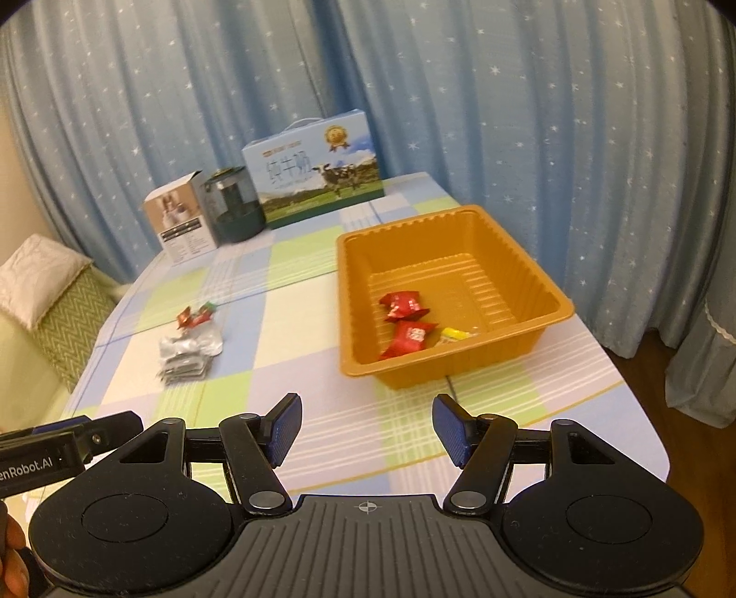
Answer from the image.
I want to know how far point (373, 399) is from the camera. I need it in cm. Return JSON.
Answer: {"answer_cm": 34}
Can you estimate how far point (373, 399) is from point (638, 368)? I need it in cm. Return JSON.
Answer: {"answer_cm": 128}
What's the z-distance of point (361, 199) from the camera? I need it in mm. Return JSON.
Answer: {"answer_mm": 744}
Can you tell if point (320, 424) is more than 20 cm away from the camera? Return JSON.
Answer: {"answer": true}
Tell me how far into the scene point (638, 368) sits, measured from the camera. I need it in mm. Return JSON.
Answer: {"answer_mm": 1036}
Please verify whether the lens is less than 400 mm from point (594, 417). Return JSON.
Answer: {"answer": true}
